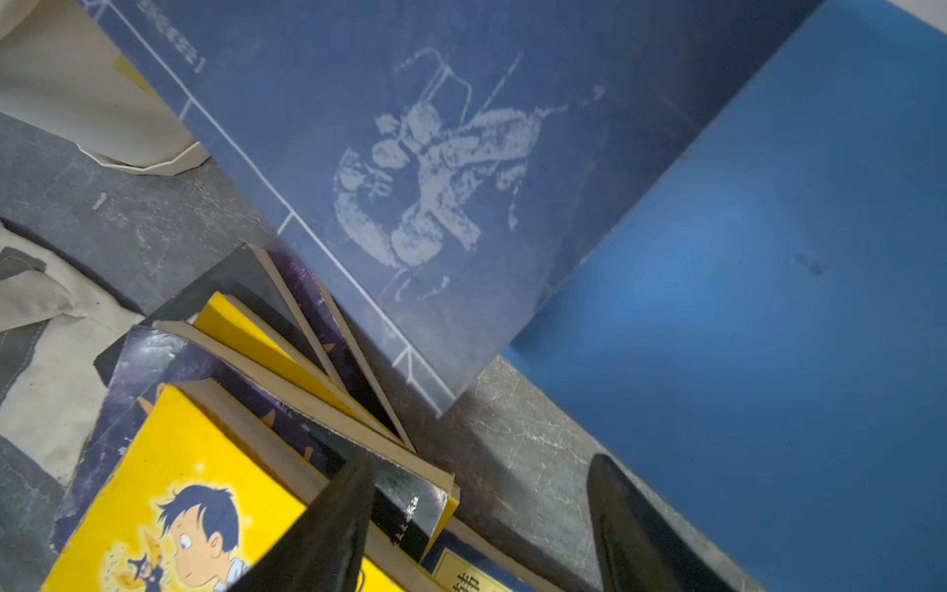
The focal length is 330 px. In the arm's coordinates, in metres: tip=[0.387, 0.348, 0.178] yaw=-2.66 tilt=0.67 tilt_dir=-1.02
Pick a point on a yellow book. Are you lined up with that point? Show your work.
Yellow book: at (195, 506)
Spot straight below the gripper: (487, 400)
Gap right in the image ≈ -0.159 m
Gap up in the image ≈ -0.042 m
Image right, in the arm's axes = (cos(yaw), sin(yaw)) = (cos(-2.66), sin(-2.66)) = (-0.886, -0.463)
Image up, in the arm's axes = (-sin(yaw), cos(yaw)) = (0.463, -0.886)
Move = gap right * image right + gap up * image up = -0.159 * (-0.886, -0.463) + (-0.042) * (0.463, -0.886) = (0.121, 0.111) m
New position = tip + move = (0.387, 0.348) + (0.121, 0.111) = (0.508, 0.459) m
Length of the move = sqrt(0.121^2 + 0.111^2) = 0.164 m
Lined up (within 0.02 m)? 0.164 >= 0.02, so no
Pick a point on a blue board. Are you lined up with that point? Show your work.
Blue board: at (738, 344)
Spot straight below the gripper: (487, 400)
Gap right in the image ≈ 0.092 m
Gap up in the image ≈ 0.034 m
Image right, in the arm's axes = (cos(yaw), sin(yaw)) = (cos(-2.66), sin(-2.66)) = (-0.886, -0.463)
Image up, in the arm's axes = (-sin(yaw), cos(yaw)) = (0.463, -0.886)
Move = gap right * image right + gap up * image up = 0.092 * (-0.886, -0.463) + 0.034 * (0.463, -0.886) = (-0.066, -0.073) m
New position = tip + move = (0.387, 0.348) + (-0.066, -0.073) = (0.321, 0.275) m
Length of the move = sqrt((-0.066)^2 + (-0.073)^2) = 0.098 m
Lined up (within 0.02 m)? 0.098 >= 0.02, so no
